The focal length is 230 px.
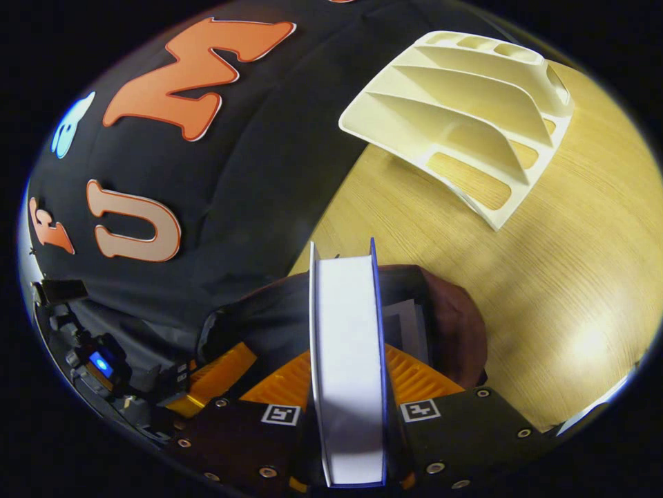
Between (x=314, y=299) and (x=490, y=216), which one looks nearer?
(x=314, y=299)

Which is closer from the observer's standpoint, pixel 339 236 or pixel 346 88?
pixel 346 88

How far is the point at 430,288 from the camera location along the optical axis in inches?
9.89

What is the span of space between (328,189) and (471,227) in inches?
15.69

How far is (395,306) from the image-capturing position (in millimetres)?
290

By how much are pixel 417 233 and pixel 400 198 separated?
96mm

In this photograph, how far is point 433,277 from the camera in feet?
0.834

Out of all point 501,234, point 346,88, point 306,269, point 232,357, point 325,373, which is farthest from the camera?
point 306,269

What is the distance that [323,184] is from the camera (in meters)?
0.550

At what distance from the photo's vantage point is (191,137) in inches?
12.19

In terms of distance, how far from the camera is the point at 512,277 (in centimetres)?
19.1

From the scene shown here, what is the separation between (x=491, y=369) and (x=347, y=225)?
1.442 ft

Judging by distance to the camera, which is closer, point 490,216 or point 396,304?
point 490,216

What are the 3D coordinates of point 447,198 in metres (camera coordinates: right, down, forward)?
(0.179, -0.092, 0.301)

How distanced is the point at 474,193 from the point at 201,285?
68.5cm

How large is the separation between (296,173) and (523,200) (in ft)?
1.501

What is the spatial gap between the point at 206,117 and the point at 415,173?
422 mm

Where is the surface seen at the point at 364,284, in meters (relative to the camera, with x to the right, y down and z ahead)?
(0.018, 0.022, 0.115)

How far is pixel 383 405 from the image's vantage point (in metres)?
0.078

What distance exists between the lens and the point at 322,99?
0.361 metres

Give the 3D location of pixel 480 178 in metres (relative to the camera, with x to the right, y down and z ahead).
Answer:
(0.214, -0.119, 0.250)

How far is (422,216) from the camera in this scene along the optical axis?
337 mm

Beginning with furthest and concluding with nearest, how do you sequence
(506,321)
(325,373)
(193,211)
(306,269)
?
(306,269) > (193,211) > (506,321) > (325,373)
